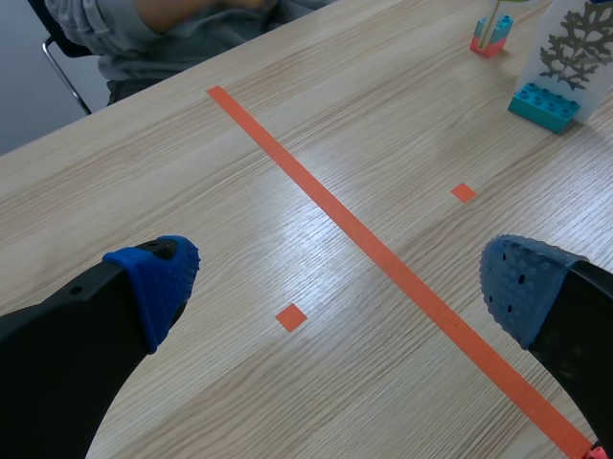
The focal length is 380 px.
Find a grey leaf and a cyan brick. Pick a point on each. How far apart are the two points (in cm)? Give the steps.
Grey leaf: at (567, 53), depth ≈ 38.7 cm
Cyan brick: at (544, 105), depth ≈ 41.8 cm
Offset across the image ≈ 4.4 cm
Depth offset = 41.8 − 38.7 = 3.1 cm
Straight-line distance = √(offset across the image² + depth offset²) = √(4.4² + 3.1²) = 5.4 cm
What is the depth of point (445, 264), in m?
0.34
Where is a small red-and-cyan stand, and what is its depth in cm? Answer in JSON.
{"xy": [491, 33], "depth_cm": 48.6}
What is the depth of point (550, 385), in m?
0.28
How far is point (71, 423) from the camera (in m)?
0.07
